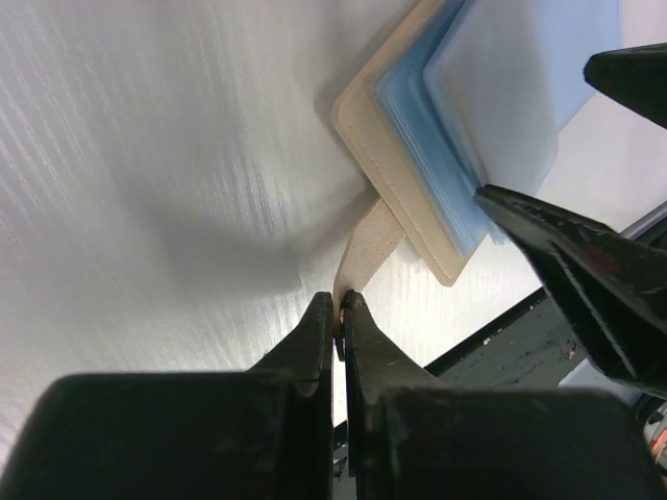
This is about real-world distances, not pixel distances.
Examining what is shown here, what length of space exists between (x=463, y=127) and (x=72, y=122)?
12.2cm

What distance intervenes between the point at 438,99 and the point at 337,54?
0.04 meters

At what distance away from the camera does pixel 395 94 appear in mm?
130

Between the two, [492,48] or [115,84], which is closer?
[115,84]

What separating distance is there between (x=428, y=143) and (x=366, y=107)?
2.9cm

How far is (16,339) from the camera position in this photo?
105 millimetres

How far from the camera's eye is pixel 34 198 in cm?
9.6

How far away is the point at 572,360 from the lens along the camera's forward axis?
1.149 feet

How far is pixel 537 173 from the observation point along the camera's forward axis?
0.613ft

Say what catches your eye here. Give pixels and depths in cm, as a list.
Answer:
- card holder (413, 179): 14.9 cm

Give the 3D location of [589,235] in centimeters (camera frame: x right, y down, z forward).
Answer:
(7.0, -0.4, 11.2)

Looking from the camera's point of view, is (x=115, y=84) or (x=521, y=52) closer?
(x=115, y=84)

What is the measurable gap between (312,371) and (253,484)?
0.161 feet

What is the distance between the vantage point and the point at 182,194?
115 millimetres

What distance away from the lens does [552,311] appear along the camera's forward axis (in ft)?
0.96

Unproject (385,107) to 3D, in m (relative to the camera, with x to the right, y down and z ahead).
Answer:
(0.015, -0.046, 0.130)

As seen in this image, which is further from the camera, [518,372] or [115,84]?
[518,372]

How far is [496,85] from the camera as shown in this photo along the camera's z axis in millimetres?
151
